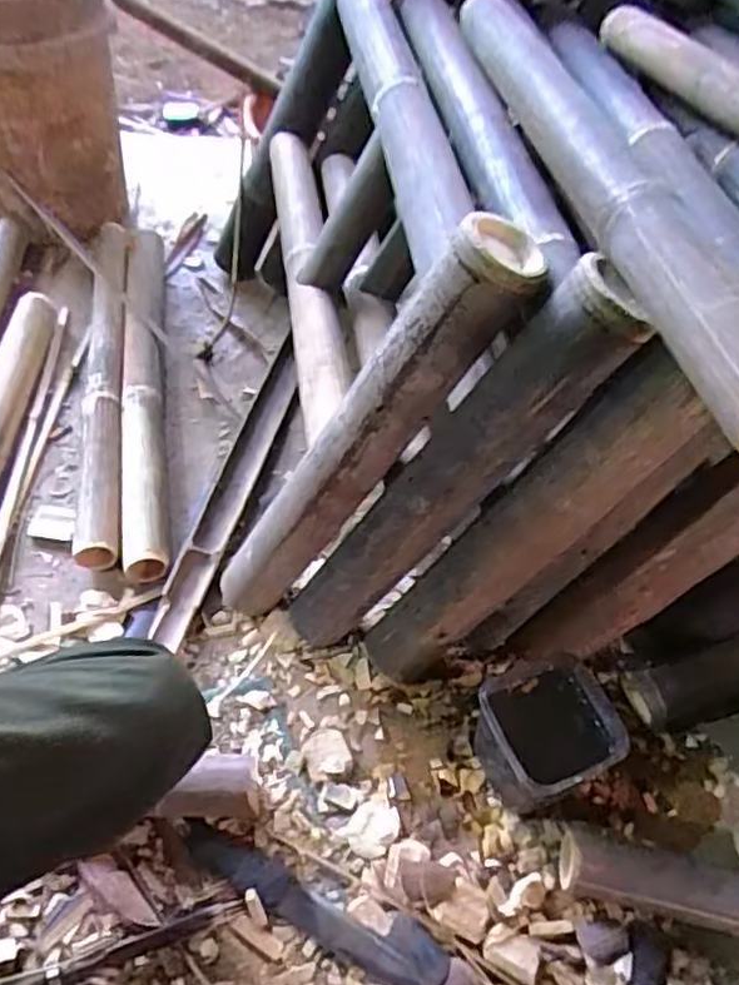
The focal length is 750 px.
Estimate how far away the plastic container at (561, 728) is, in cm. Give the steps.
Opposite edges: (482, 769), (605, 692)
Real size ~ 14.2 cm
Apparent size = sqrt((605 - 482)**2 + (769 - 692)**2) = 145 px
Distance from the camera = focal length * real size / apparent size = 750 * 14.2 / 145 = 73.4 cm
